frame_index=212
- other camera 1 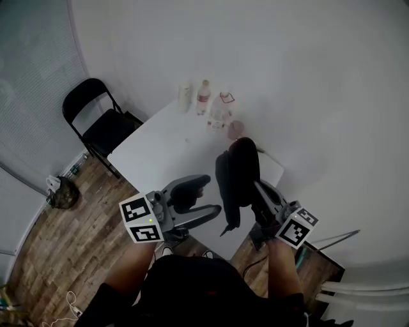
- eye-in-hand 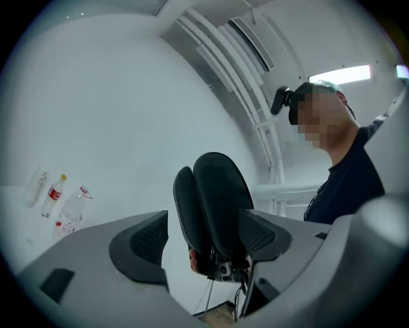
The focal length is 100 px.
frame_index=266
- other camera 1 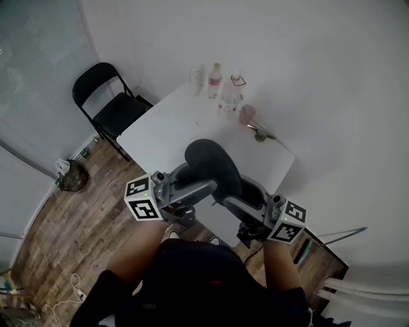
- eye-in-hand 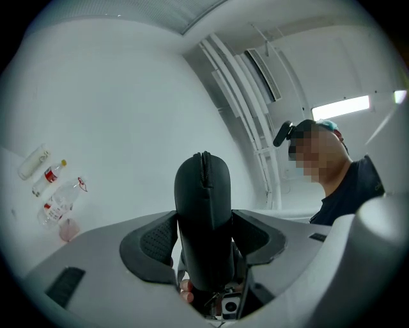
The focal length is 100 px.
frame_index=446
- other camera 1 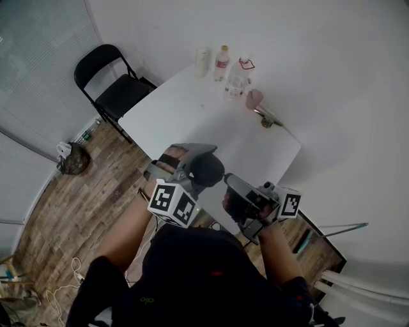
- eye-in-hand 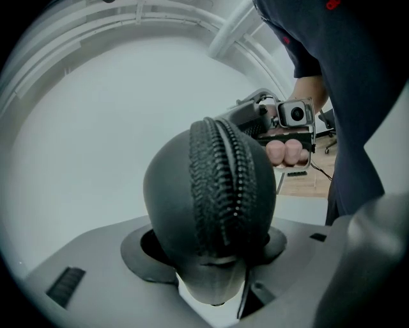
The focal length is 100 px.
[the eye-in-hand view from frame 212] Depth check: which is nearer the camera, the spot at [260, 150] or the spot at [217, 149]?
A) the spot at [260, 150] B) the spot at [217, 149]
B
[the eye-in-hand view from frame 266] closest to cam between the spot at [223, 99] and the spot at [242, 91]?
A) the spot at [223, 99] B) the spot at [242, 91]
B
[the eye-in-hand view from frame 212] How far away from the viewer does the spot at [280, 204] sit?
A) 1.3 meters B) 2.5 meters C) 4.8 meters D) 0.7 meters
A
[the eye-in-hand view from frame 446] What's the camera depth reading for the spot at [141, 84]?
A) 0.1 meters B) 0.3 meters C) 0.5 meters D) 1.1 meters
C
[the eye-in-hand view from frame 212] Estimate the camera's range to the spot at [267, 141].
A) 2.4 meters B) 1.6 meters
B
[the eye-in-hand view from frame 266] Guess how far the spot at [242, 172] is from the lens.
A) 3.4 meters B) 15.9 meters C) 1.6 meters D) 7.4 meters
C
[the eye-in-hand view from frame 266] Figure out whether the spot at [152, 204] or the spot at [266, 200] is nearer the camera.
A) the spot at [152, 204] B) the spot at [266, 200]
A
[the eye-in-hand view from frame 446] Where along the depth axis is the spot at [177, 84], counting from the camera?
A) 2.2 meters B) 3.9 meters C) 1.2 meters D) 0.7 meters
D
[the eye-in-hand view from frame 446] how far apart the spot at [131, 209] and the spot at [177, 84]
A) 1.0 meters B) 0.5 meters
A
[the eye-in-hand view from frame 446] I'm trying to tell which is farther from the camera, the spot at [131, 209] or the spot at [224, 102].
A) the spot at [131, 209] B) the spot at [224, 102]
B
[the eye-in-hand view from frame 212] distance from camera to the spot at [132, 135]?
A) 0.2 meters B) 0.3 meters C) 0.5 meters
C
